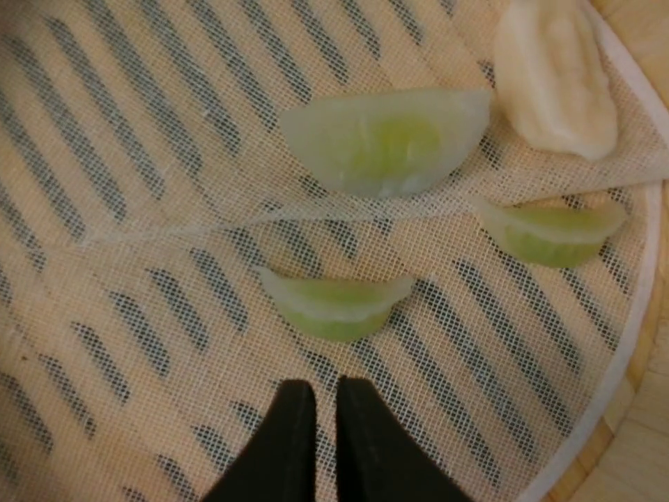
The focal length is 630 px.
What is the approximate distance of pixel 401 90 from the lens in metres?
0.20

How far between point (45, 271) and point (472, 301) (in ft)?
0.45

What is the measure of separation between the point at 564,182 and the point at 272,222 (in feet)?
0.32

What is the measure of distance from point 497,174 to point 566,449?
0.09 metres

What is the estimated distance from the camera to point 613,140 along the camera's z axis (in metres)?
0.21

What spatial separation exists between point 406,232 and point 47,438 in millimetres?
130

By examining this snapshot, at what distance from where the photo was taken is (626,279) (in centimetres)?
21.8

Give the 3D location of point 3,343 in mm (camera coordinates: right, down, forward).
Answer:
(-104, 29, 192)

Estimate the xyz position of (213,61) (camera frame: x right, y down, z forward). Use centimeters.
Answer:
(-4.1, -6.3, 21.0)

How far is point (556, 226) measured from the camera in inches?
8.22

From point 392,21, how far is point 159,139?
3.41 inches

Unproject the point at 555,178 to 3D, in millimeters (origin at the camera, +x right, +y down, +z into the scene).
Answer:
(72, -24, 214)

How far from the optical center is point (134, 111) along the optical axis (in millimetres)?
205

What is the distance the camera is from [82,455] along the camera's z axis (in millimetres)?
191

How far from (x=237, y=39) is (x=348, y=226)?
74 mm

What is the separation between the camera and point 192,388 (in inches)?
7.74

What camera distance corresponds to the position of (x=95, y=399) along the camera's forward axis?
19.4 centimetres

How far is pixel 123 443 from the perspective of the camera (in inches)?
7.60
